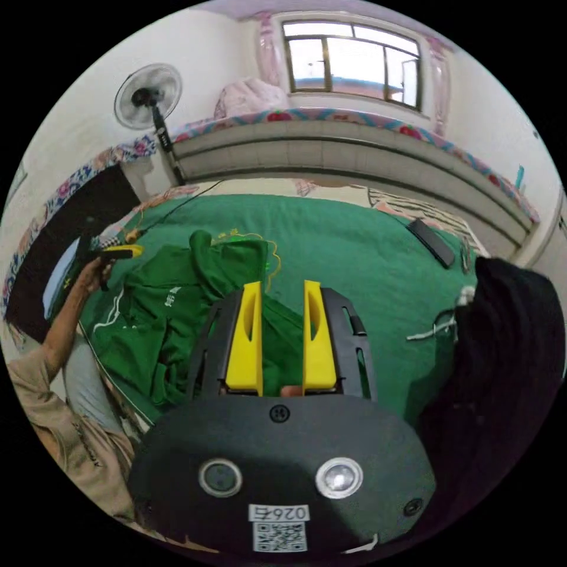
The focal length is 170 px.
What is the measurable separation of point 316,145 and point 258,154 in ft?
1.626

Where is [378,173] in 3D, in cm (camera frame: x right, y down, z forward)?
(75.7, -93.7, 105.0)

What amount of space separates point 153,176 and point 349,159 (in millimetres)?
1918

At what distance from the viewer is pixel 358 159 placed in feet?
3.330

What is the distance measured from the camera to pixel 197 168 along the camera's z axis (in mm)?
1321

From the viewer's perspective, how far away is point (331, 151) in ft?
3.383

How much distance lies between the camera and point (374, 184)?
3.706 feet

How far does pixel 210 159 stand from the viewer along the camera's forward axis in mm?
1241

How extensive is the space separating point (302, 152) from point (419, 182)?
102.3cm

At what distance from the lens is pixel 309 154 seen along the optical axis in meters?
1.093

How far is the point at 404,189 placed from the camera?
3.467ft

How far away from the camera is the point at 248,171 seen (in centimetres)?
130.4

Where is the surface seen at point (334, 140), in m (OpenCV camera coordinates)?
(0.376, -1.132, 0.954)

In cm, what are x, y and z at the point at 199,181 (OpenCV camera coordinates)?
(-92.3, -114.7, 143.5)

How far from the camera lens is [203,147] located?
1.142 m

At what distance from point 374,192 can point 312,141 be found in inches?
30.19
